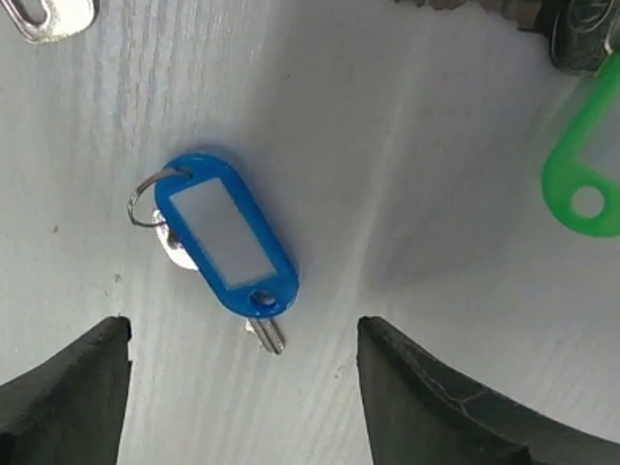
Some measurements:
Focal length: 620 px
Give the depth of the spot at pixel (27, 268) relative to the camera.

16.6 centimeters

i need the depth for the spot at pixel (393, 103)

13.1 centimeters

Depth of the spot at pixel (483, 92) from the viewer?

12.8 centimeters

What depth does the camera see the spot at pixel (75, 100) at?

13.8 centimeters

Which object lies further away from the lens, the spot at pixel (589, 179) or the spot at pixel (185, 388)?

The spot at pixel (185, 388)

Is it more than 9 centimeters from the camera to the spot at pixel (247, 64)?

Yes

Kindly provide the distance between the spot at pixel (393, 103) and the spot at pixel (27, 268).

10.8 centimeters

